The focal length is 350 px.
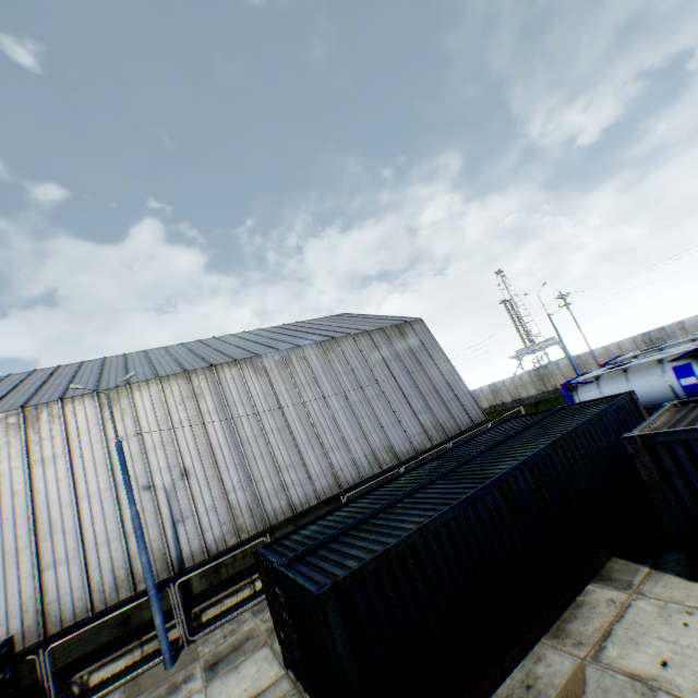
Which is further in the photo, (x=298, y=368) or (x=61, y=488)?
(x=298, y=368)

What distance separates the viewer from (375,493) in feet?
37.9

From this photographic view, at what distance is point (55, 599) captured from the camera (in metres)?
13.5

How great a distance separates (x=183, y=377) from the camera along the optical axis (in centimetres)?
2000

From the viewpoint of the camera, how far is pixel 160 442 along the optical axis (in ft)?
58.3

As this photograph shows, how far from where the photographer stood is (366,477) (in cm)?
2052

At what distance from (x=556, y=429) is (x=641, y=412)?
3306 millimetres

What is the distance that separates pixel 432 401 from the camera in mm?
25344

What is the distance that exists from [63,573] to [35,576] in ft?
2.98

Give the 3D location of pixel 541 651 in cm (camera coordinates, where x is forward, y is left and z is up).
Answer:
(674, -372, -584)

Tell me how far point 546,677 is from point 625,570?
138 inches

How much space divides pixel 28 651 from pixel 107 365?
16.6 metres

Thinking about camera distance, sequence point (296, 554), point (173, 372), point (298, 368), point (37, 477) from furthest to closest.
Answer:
point (298, 368) → point (173, 372) → point (37, 477) → point (296, 554)

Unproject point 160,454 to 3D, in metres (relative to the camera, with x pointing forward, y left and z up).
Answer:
(17.47, 9.42, -5.27)

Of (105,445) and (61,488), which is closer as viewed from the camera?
(61,488)

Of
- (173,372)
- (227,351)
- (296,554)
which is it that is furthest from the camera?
(227,351)

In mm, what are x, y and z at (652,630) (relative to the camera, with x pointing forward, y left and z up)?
(6285, -5470, -5077)

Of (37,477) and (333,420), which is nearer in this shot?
(37,477)

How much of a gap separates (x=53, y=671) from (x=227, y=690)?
28.4 feet

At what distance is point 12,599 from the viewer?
1312 centimetres

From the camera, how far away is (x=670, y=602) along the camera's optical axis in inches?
265

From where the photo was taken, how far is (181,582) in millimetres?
15117

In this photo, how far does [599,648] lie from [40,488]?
65.6ft
